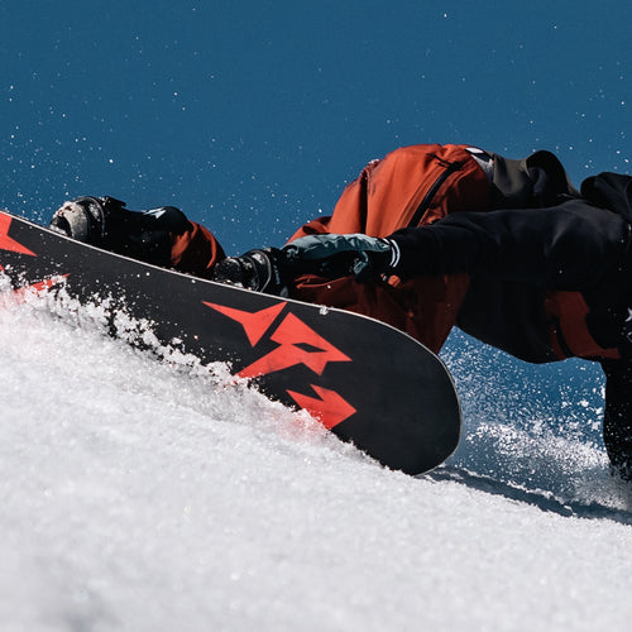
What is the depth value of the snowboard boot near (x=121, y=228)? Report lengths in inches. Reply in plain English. The snowboard boot near (x=121, y=228) is at a depth of 75.5 in.
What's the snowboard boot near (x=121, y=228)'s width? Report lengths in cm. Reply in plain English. The physical width of the snowboard boot near (x=121, y=228) comes out to 10.7 cm.
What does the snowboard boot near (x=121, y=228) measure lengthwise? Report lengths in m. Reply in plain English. In real life, the snowboard boot near (x=121, y=228) is about 0.290 m long.
